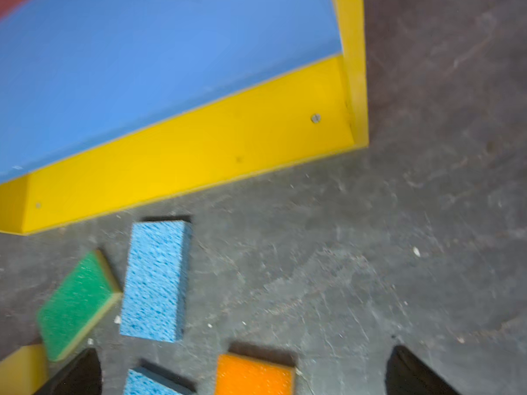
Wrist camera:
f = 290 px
Pushing the yellow sponge at [11, 382] to the orange sponge at [254, 385] moves it, in depth from the camera, closer
Sliding the orange sponge at [254, 385] over to the blue sponge at [159, 253] would move it in the image in this vertical direction: up.
To reach the orange sponge at [254, 385], the dark-green sponge at [86, 295] would have to move horizontally in the image, toward the right.
In camera directions, the blue sponge at [159, 253] must be moved to the yellow sponge at [11, 382] by 19.3 cm left, 15.6 cm down and 3.2 cm forward.
